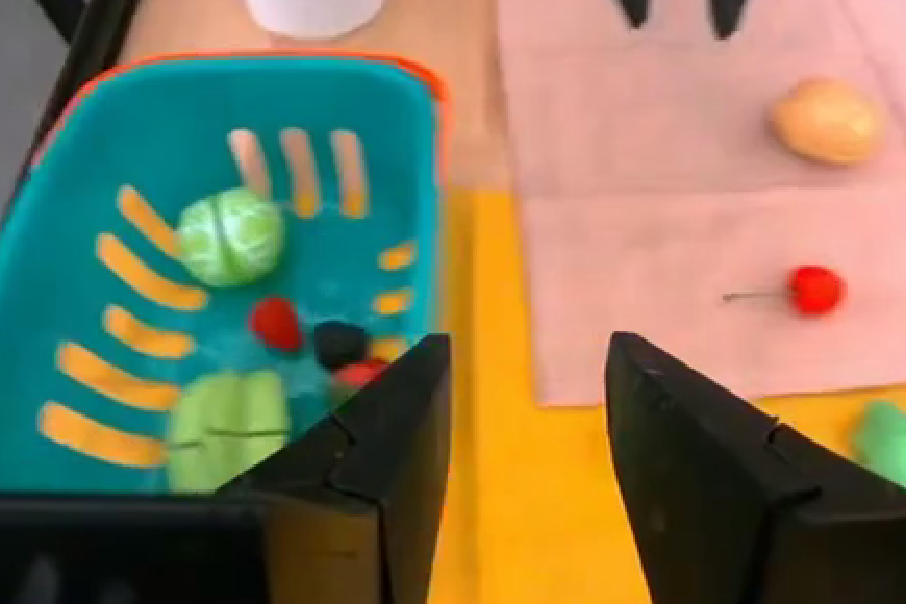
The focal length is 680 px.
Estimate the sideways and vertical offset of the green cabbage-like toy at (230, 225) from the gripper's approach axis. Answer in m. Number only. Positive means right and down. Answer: -0.126, 0.045
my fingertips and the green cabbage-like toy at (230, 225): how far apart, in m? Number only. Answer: 0.248
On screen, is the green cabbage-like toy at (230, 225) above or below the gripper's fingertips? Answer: above
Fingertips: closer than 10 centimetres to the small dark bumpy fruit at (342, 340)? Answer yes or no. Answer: no
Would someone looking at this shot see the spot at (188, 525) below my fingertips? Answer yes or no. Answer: yes
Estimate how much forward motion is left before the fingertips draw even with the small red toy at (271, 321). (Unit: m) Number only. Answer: 0.190
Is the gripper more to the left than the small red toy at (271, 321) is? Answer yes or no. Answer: no
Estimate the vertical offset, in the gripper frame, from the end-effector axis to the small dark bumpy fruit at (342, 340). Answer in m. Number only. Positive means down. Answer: 0.095
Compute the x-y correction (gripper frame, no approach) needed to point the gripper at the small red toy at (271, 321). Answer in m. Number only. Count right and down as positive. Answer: -0.105, 0.087
